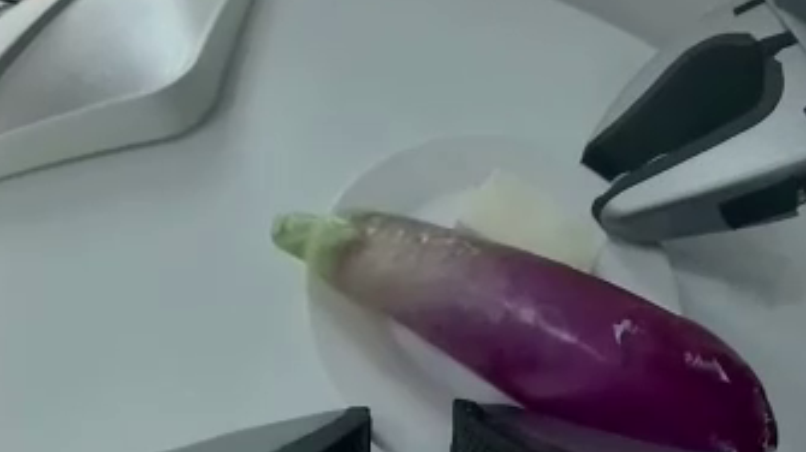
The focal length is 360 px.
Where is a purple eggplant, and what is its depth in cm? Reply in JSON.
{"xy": [564, 342], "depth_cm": 9.7}
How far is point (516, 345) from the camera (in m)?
0.102
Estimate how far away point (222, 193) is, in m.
0.180
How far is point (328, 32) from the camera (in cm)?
26.8
